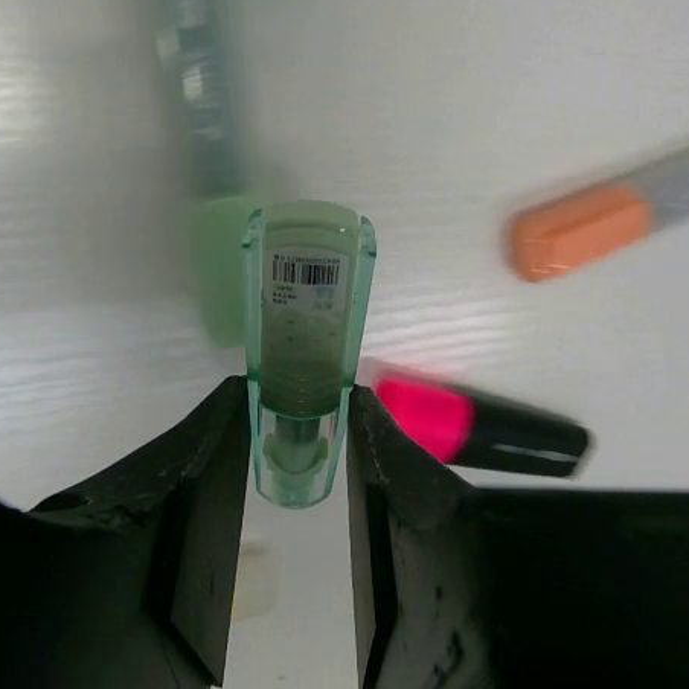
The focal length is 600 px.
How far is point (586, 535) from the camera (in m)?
0.03
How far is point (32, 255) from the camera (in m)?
0.16
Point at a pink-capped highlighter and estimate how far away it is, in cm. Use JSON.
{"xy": [474, 426], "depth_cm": 21.2}
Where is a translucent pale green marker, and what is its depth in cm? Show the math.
Pixel: (311, 323)
Edge pixels: (247, 355), (358, 355)
Apparent span = 358 - 247 = 111 px
Actual span ≈ 2.5 cm
Distance from the camera = focal length · actual span / apparent span = 600 · 2.5 / 111 = 13.5 cm
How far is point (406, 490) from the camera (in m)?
0.08
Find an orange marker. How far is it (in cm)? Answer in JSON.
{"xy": [642, 209], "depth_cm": 20.1}
